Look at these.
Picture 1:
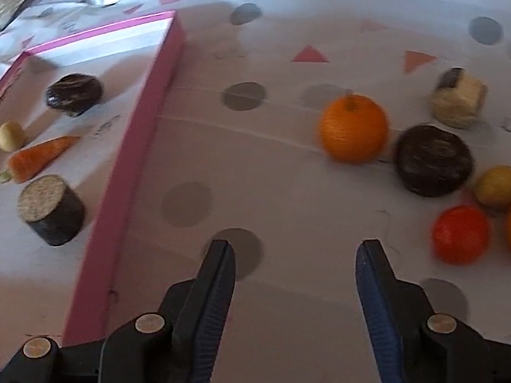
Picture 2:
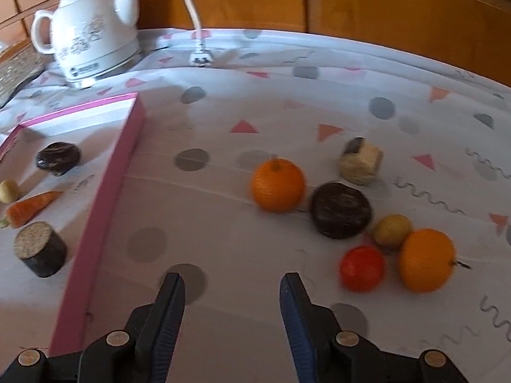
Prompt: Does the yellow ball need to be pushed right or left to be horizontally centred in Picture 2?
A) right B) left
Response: B

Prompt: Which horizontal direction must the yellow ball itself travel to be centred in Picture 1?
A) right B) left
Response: B

